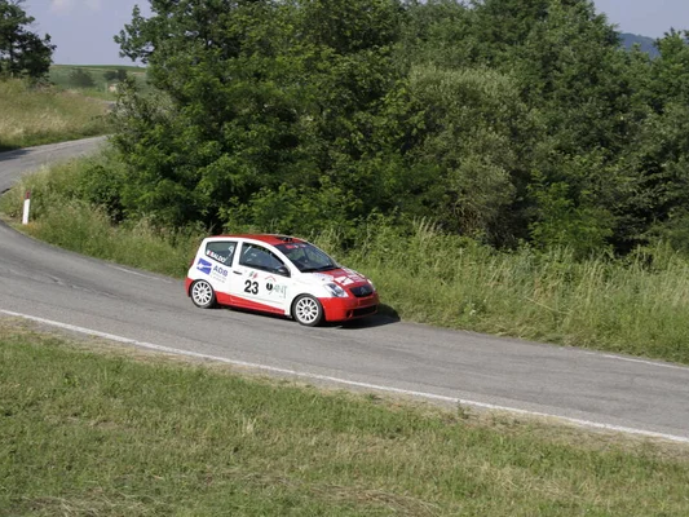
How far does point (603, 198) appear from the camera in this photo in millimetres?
30967

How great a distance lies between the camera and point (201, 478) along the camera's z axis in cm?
729

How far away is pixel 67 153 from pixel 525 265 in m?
30.4

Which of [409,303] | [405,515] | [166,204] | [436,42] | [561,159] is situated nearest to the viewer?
[405,515]

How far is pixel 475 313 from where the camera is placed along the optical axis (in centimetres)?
1761

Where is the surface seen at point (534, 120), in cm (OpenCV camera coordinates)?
(675, -489, 3065)

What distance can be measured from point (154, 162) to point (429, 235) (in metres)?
8.80

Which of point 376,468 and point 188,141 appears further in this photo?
point 188,141

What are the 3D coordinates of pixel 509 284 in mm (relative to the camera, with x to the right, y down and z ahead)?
(3650, 585, 19037)

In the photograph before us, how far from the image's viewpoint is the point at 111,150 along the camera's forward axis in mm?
32042

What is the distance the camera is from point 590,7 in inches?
1889

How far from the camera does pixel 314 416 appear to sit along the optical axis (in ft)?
30.9

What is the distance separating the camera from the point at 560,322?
1731 cm

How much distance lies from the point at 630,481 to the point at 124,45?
4705 centimetres

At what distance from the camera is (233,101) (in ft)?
86.7

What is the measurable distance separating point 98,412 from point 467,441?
3.86m

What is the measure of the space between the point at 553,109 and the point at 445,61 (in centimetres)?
518

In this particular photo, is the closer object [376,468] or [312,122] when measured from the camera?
[376,468]

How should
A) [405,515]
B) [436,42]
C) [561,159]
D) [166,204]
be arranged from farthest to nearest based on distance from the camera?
[436,42] → [561,159] → [166,204] → [405,515]

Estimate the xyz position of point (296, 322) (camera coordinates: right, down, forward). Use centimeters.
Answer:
(-95, 127, 1704)

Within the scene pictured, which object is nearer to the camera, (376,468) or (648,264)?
(376,468)

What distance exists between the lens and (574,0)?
2151 inches

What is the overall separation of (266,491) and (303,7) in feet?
83.5
